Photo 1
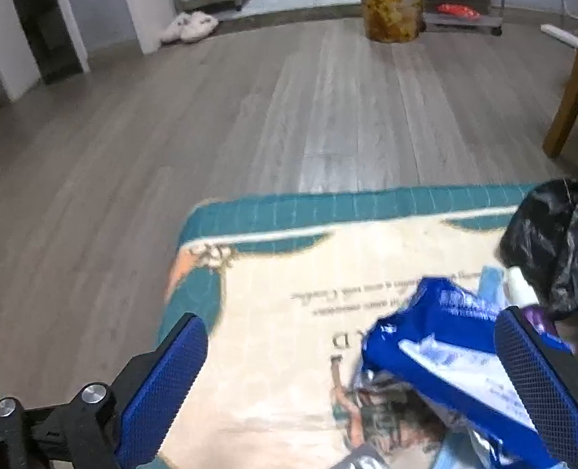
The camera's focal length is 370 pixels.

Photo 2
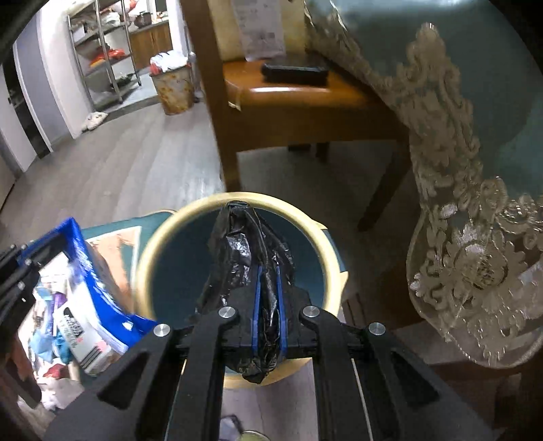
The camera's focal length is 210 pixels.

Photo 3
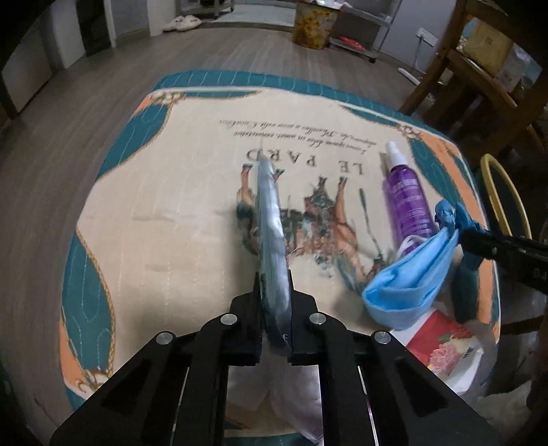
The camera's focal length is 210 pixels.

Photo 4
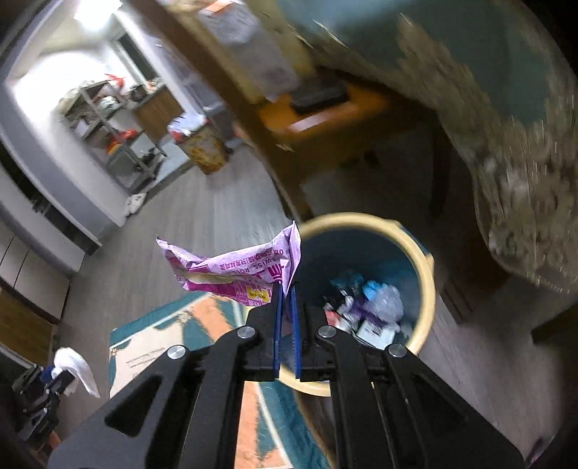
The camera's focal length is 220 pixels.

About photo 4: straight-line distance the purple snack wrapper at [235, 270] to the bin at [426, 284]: 0.229 m
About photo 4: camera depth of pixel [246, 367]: 0.066 m
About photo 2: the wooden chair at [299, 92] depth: 0.203 m
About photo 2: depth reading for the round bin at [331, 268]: 0.242 m
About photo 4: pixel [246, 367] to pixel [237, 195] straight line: 0.995 m
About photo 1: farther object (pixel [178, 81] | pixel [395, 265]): pixel [178, 81]
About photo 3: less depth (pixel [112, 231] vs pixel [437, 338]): pixel [437, 338]
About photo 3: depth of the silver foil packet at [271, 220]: 0.096 m
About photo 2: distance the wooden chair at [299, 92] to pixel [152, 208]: 0.631 m
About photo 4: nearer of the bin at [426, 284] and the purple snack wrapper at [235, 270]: the purple snack wrapper
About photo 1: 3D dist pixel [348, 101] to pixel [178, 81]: 0.665 m
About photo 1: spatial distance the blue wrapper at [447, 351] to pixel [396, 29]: 1.185 m
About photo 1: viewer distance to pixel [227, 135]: 0.896 m
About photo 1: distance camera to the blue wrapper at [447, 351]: 0.205 m
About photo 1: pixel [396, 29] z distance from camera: 1.065 m
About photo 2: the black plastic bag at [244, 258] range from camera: 0.143 m
